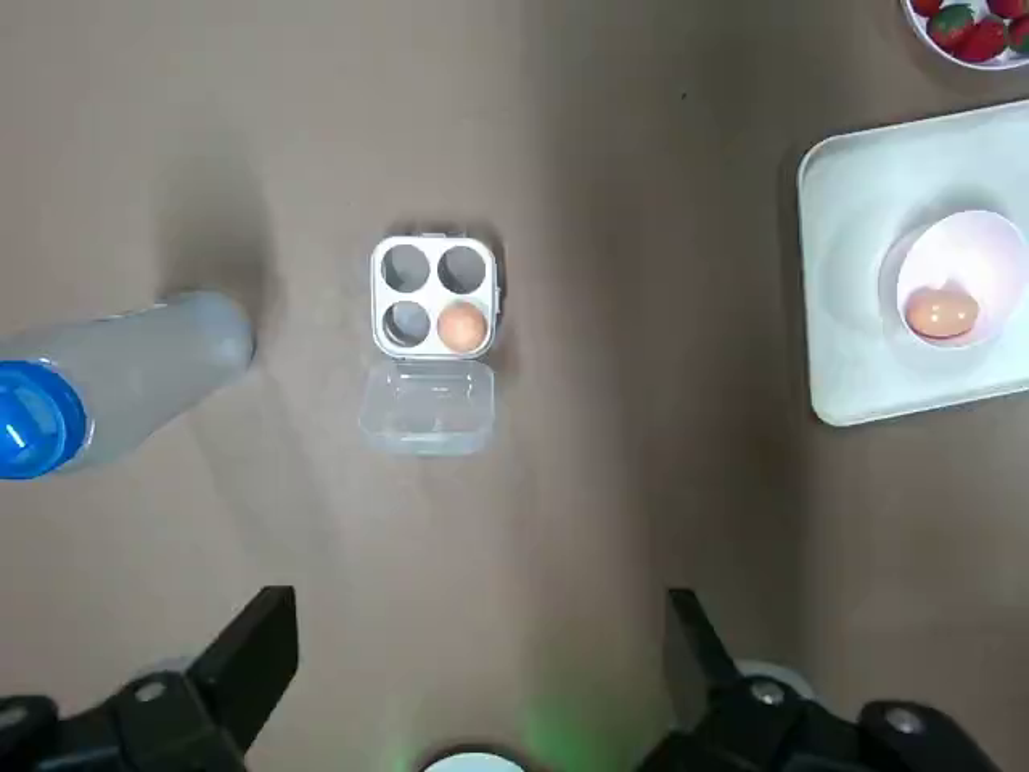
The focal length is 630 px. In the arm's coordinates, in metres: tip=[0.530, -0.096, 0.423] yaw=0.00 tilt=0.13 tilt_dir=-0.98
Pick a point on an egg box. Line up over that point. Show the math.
Egg box: at (431, 298)
Going straight down, the gripper lands at: (480, 347)
Gap right in the image ≈ -0.041 m
Gap up in the image ≈ 0.041 m
Image right, in the arm's axes = (cos(yaw), sin(yaw)) = (cos(0.00), sin(0.00)) = (1.000, 0.000)
Image up, in the arm's axes = (-sin(yaw), cos(yaw)) = (0.000, 1.000)
Move = gap right * image right + gap up * image up = -0.041 * (1.000, 0.000) + 0.041 * (0.000, 1.000) = (-0.041, 0.041) m
New position = tip + move = (0.530, -0.096) + (-0.041, 0.041) = (0.489, -0.055) m
Distance to move = sqrt((-0.041)^2 + 0.041^2) = 0.058 m
Already lined up (within 0.02 m)? 0.058 >= 0.02, so no
